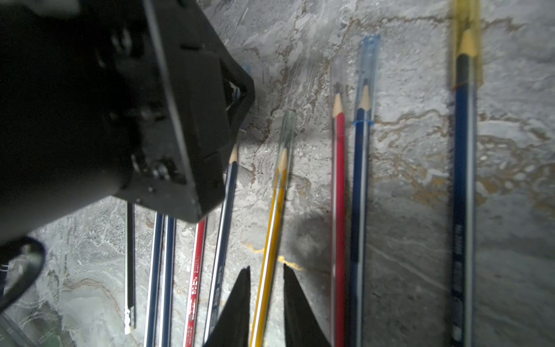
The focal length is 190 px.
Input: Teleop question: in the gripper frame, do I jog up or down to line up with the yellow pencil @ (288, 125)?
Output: up
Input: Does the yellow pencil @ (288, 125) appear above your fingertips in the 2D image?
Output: yes
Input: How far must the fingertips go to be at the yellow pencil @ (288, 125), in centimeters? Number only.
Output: 8.7
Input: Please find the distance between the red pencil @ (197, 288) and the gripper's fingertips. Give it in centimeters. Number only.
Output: 8.2
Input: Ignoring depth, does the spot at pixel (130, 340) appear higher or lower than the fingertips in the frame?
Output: lower
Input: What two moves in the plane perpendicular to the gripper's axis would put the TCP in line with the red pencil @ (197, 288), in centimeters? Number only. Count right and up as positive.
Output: -5.5, -5.2
